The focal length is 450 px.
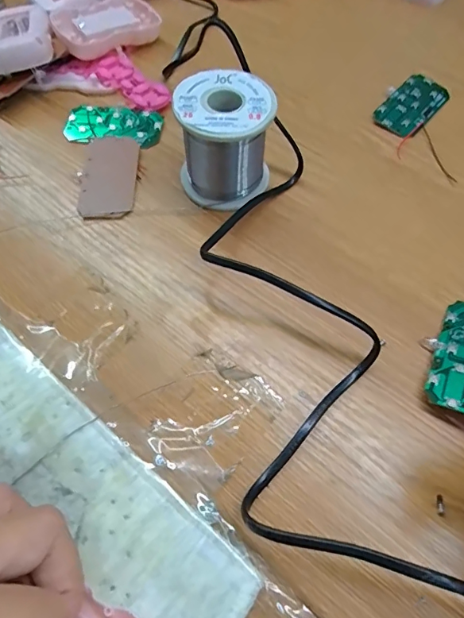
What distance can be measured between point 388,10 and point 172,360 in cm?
41.3

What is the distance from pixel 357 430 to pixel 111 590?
138 mm

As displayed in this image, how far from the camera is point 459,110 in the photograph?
36.0cm

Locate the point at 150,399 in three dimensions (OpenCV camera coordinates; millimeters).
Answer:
(-43, 48, 238)

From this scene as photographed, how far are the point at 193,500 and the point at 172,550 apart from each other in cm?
2.4

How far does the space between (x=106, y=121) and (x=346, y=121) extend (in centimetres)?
18.8

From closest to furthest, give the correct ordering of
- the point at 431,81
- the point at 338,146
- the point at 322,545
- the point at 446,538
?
the point at 322,545 < the point at 446,538 < the point at 338,146 < the point at 431,81

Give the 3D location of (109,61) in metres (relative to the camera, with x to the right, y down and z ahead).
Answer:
(-0.104, -0.209, 0.378)

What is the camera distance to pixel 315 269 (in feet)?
0.943

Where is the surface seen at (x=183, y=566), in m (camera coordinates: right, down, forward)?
(-0.021, 0.114, 0.198)

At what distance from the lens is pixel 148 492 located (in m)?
0.215

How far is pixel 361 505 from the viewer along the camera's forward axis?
0.716 ft

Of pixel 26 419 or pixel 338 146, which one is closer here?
pixel 26 419

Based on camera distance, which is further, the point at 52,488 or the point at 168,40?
the point at 168,40

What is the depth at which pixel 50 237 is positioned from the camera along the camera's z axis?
30.0cm

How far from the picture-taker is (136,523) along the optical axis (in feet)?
0.680

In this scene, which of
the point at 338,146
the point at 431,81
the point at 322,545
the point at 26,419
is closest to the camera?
the point at 322,545

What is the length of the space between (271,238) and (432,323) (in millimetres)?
112

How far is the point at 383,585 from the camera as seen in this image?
8.00 inches

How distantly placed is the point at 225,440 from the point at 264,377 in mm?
41

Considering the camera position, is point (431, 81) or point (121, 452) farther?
point (431, 81)

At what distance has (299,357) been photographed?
0.256 meters

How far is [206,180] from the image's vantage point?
0.304 metres
